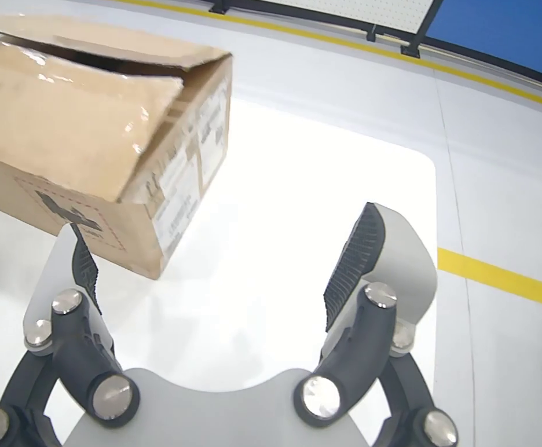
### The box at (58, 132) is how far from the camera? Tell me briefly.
About 20.9 centimetres from the camera.

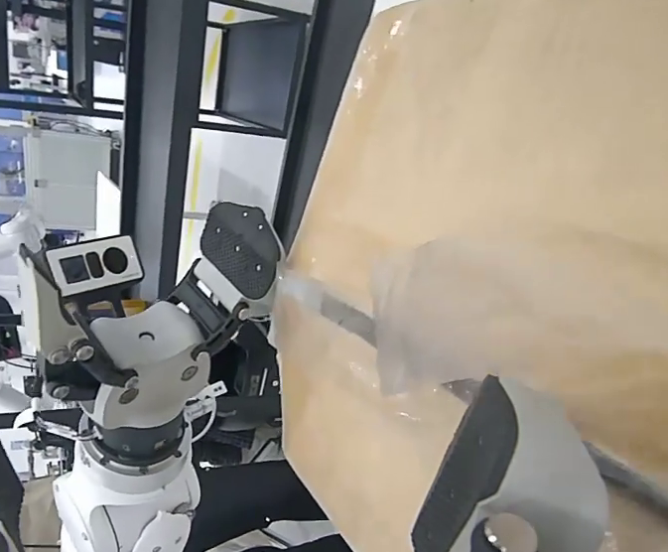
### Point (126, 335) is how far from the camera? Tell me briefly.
About 24.3 centimetres from the camera.

